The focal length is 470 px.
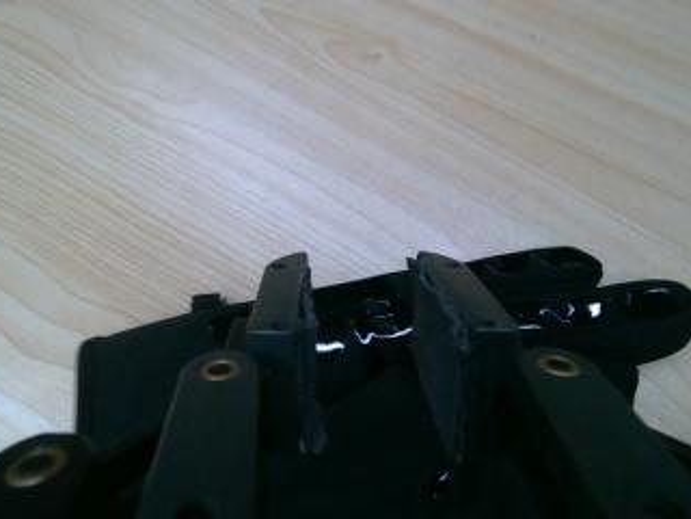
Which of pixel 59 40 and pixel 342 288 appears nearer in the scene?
pixel 342 288

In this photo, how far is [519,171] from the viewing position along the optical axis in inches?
8.17

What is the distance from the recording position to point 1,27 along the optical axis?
0.764ft

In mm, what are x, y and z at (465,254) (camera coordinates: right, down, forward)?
(49, -2, 194)

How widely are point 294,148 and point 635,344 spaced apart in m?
0.155

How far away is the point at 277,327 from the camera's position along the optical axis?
76 mm

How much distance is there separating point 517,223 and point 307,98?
10.9cm

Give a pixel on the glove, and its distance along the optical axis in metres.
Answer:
[558, 310], 0.173 metres

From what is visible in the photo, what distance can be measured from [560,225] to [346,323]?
10.2 centimetres

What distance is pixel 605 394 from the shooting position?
0.214ft

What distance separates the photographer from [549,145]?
0.697 feet

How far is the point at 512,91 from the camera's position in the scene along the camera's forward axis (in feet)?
0.728

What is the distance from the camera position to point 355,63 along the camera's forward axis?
0.225 metres

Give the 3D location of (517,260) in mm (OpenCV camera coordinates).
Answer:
(66, 0, 185)

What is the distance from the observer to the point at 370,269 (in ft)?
0.622

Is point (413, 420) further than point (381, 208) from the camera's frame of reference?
No

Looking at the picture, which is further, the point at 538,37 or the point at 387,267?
the point at 538,37

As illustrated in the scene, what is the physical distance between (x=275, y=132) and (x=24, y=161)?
0.114 m
